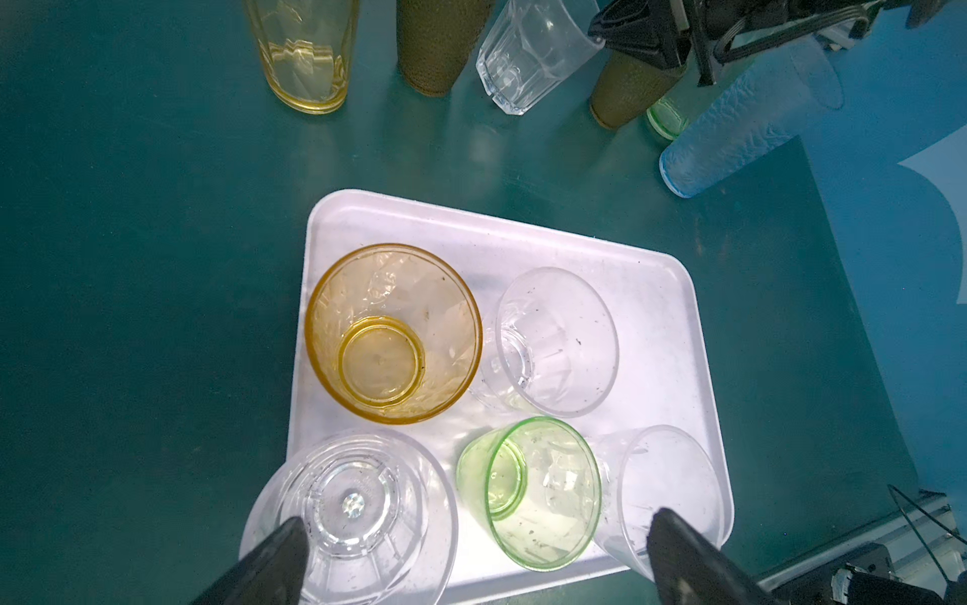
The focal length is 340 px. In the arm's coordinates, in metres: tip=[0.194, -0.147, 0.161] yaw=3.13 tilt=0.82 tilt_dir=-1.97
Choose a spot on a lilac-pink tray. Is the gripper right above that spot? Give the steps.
Lilac-pink tray: at (653, 336)
Spot straight below the gripper: (392, 476)
Offset right in the picture ≈ 0.251 m
Offset up in the picture ≈ 0.110 m
Picture right, in the arm's axes = (cos(yaw), sin(yaw)) = (cos(3.13), sin(3.13)) = (-1.000, 0.012)
Picture up, in the arm's axes = (-sin(yaw), cos(yaw)) = (-0.012, -1.000)
Move = offset right × picture right + offset up × picture up = 0.251 × (-1.000, 0.012) + 0.110 × (-0.012, -1.000) = (-0.252, -0.107) m
Goal = tip + move = (0.194, -0.147) + (-0.252, -0.107) = (-0.058, -0.254) m
Distance to move = √((-0.252)² + (-0.107)²) = 0.274 m
Lined up (within 0.02 m)? 0.274 ≥ 0.02, so no
